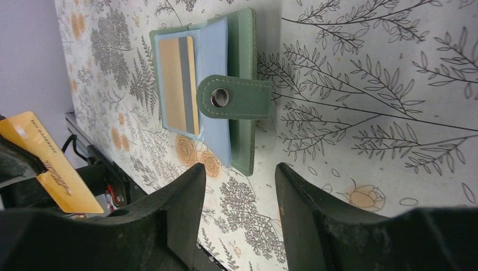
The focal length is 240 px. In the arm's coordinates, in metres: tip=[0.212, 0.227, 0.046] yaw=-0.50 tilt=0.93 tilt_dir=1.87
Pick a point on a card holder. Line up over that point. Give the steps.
Card holder: pixel (233, 96)
Spot straight below the gripper: (254, 162)
Error right in the picture ≈ 0.006 m, after correcting for the viewing angle (in raw pixels, the point is left of the landing spot)
Error up in the picture ≈ 0.045 m
Picture right, in the arm's axes = (cos(yaw), sin(yaw)) = (cos(-0.50), sin(-0.50)) = (0.878, -0.479)
Picture up, in the arm's axes = (-sin(yaw), cos(yaw)) = (0.479, 0.878)
Move = error right × picture right + error up × picture up = 0.006 × (0.878, -0.479) + 0.045 × (0.479, 0.878) = (0.027, 0.037) m
Goal = tip + move = (0.212, 0.227) + (0.027, 0.037) = (0.239, 0.264) m
Distance to move = √(0.027² + 0.037²) = 0.046 m
Already lined up (within 0.02 m)? 0.046 ≥ 0.02, so no
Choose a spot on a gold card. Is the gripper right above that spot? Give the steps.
Gold card: pixel (176, 48)
Spot straight below the gripper: (254, 162)
Error right in the picture ≈ -0.102 m
Error up in the picture ≈ 0.076 m
Picture right, in the arm's axes = (cos(yaw), sin(yaw)) = (cos(-0.50), sin(-0.50)) = (0.878, -0.479)
Picture up, in the arm's axes = (-sin(yaw), cos(yaw)) = (0.479, 0.878)
Move = error right × picture right + error up × picture up = -0.102 × (0.878, -0.479) + 0.076 × (0.479, 0.878) = (-0.053, 0.116) m
Goal = tip + move = (0.212, 0.227) + (-0.053, 0.116) = (0.159, 0.343) m
Distance to move = √((-0.053)² + 0.116²) = 0.128 m
Lined up (within 0.02 m)? 0.128 ≥ 0.02, so no
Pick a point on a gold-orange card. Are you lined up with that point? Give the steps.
Gold-orange card: pixel (22, 129)
Spot straight below the gripper: (254, 162)
Error right in the picture ≈ -0.121 m
Error up in the picture ≈ 0.021 m
Picture right, in the arm's axes = (cos(yaw), sin(yaw)) = (cos(-0.50), sin(-0.50)) = (0.878, -0.479)
Picture up, in the arm's axes = (-sin(yaw), cos(yaw)) = (0.479, 0.878)
Move = error right × picture right + error up × picture up = -0.121 × (0.878, -0.479) + 0.021 × (0.479, 0.878) = (-0.096, 0.076) m
Goal = tip + move = (0.212, 0.227) + (-0.096, 0.076) = (0.116, 0.303) m
Distance to move = √((-0.096)² + 0.076²) = 0.122 m
Lined up (within 0.02 m)? 0.122 ≥ 0.02, so no
